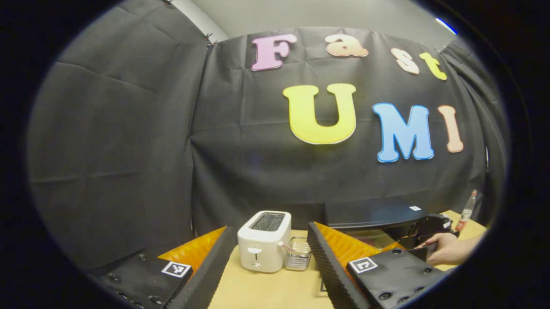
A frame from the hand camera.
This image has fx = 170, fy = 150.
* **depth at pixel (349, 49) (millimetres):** 721
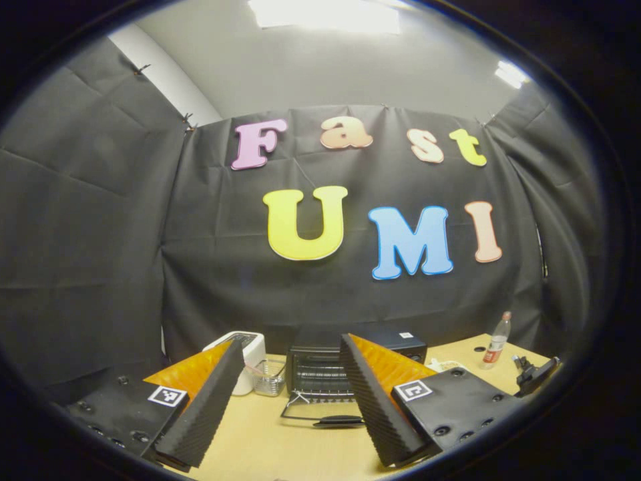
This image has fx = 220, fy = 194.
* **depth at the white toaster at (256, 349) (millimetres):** 532
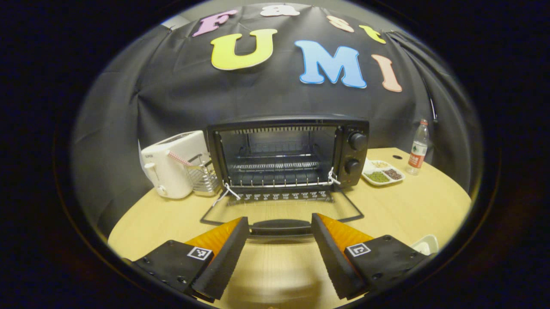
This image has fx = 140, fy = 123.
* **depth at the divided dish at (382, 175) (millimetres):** 341
